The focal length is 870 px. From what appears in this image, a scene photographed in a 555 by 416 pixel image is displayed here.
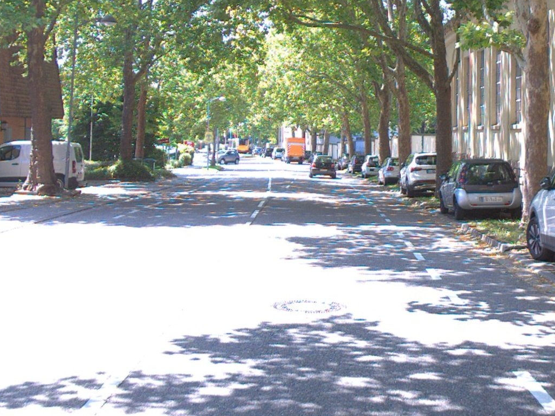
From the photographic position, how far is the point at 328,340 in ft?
24.7

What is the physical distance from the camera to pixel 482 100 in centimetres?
3858

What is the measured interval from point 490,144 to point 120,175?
1907 centimetres

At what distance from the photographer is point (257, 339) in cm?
765

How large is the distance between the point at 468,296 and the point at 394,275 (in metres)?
1.77

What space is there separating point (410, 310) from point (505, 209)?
43.2 feet

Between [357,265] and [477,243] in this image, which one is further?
[477,243]

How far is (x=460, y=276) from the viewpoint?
11.4 m

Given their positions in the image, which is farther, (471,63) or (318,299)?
(471,63)

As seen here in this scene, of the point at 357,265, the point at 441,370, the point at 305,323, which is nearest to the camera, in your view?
the point at 441,370

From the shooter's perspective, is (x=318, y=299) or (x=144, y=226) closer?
(x=318, y=299)

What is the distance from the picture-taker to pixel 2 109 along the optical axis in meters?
37.9

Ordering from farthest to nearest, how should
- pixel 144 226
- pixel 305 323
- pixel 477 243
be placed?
1. pixel 144 226
2. pixel 477 243
3. pixel 305 323

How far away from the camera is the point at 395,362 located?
670 cm

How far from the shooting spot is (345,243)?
1578cm

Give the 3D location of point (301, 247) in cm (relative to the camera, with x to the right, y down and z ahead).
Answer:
(41, 65, 1509)

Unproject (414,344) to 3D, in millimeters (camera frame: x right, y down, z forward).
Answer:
(1158, 1102, 7358)

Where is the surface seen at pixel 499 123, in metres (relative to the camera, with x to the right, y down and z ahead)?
(8.65, -3.14, 33.21)

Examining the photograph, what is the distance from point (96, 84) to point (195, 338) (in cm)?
5077

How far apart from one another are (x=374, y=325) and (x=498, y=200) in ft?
45.1

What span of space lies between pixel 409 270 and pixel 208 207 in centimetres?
1434

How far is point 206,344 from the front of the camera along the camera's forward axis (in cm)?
735

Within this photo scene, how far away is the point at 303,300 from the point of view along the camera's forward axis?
9.70 m
